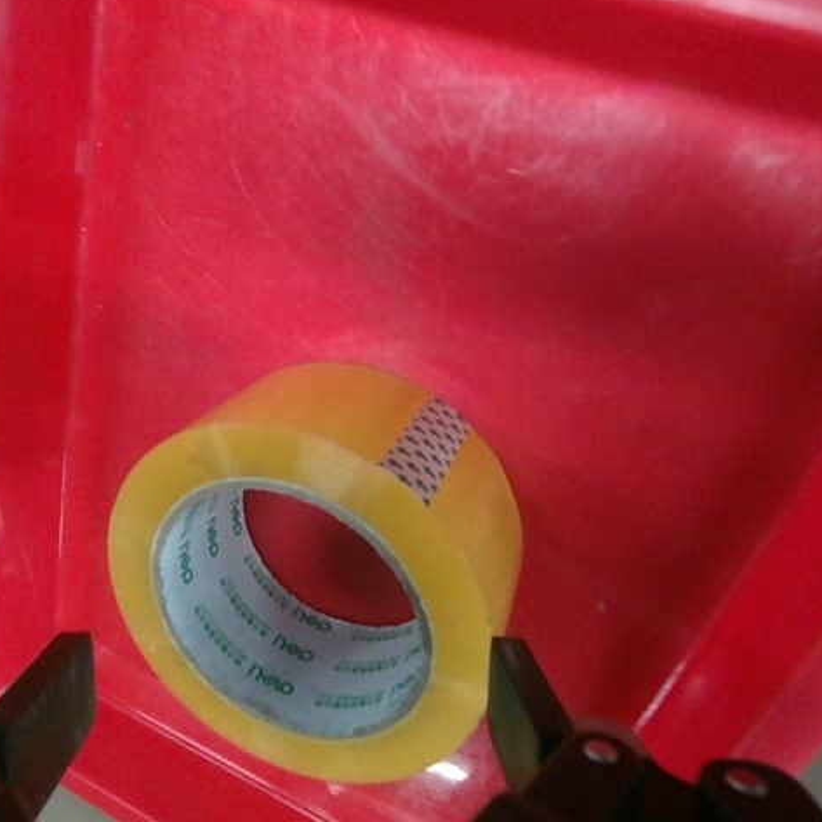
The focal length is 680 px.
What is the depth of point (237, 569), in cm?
22.4
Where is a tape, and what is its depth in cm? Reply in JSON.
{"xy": [470, 510], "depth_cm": 16.5}
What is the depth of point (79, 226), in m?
0.21
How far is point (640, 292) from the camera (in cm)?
16.2
